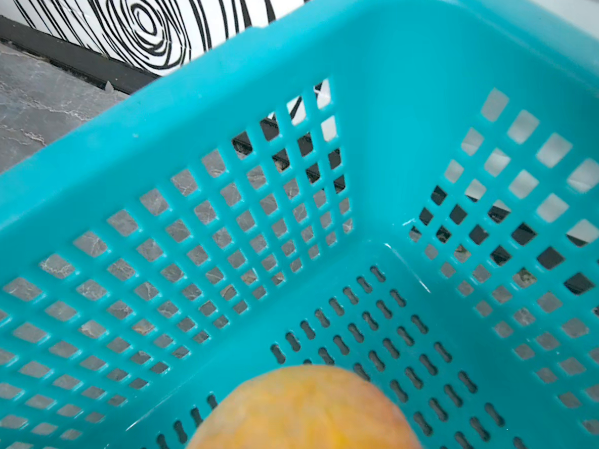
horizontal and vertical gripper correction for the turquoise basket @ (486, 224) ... Right 0.067 metres; up 0.038 metres
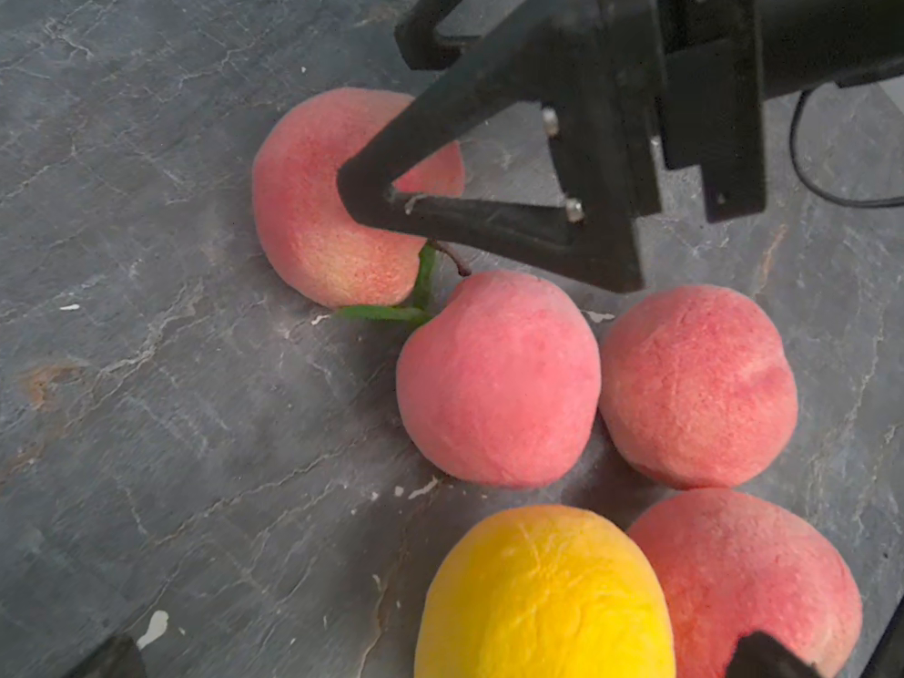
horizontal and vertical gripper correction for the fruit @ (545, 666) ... Right 0.028 metres; down 0.054 metres
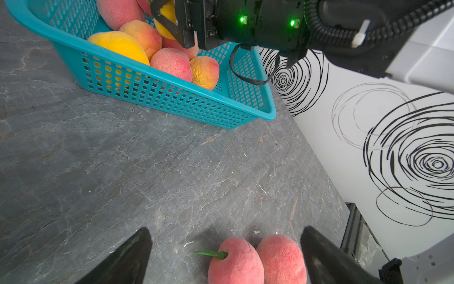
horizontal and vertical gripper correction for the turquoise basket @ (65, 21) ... Left 0.202 metres; up 0.127 metres
